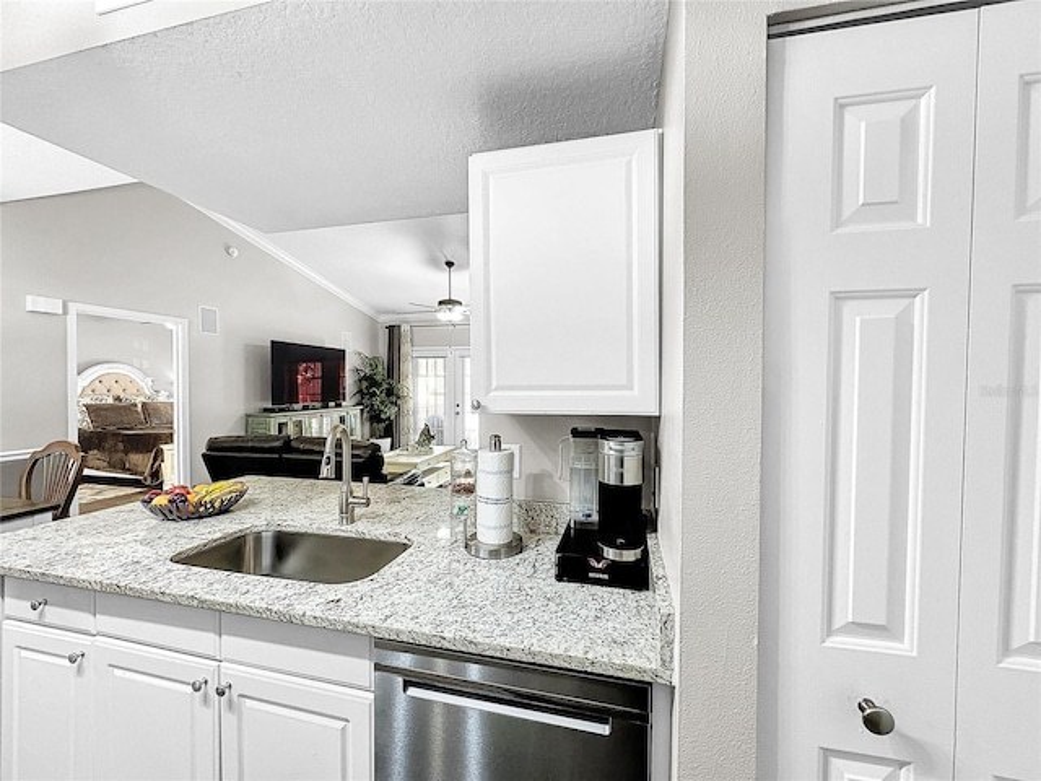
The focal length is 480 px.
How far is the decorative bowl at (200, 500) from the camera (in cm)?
170.4
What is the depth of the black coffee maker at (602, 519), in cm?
119.5
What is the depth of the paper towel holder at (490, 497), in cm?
139.6
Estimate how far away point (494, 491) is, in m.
1.386
